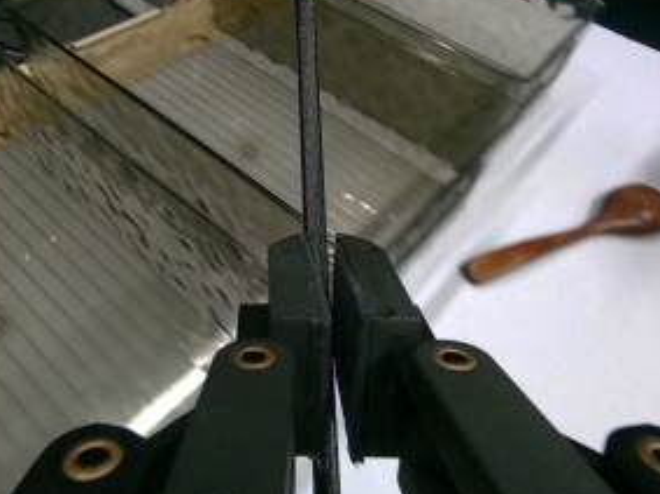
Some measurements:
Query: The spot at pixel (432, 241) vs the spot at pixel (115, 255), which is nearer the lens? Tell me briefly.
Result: The spot at pixel (115, 255) sits closer.
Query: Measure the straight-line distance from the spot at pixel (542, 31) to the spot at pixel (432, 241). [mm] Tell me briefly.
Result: approx 222 mm
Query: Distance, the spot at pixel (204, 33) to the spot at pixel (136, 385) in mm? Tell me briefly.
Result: ~294 mm
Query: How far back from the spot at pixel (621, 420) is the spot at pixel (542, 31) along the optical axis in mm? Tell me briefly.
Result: The spot at pixel (542, 31) sits 146 mm further back.
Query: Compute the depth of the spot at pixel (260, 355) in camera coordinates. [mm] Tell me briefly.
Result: 73 mm or so.
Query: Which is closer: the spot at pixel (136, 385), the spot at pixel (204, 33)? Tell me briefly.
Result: The spot at pixel (136, 385) is nearer.
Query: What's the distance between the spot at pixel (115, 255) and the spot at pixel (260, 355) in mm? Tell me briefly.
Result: Approximately 221 mm.
